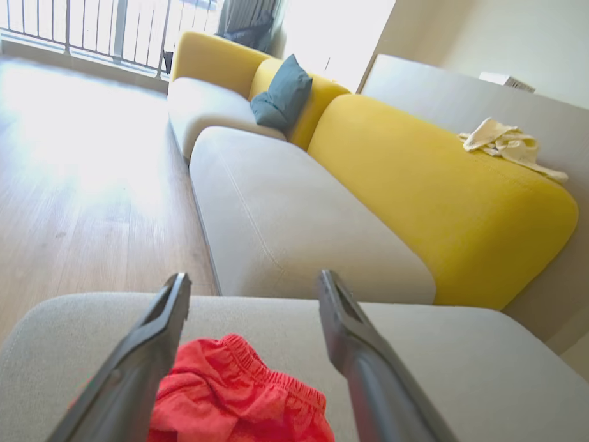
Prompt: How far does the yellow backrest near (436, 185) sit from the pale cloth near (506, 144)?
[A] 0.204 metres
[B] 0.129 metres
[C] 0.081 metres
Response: [A]

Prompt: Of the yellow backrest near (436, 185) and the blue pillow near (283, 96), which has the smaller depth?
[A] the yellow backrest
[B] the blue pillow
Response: [A]

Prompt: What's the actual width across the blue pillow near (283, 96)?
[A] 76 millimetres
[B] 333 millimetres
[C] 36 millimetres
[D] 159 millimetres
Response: [B]

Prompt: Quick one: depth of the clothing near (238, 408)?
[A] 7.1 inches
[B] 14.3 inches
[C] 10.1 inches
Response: [C]

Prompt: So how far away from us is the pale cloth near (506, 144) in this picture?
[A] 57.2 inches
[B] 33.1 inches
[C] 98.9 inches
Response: [B]

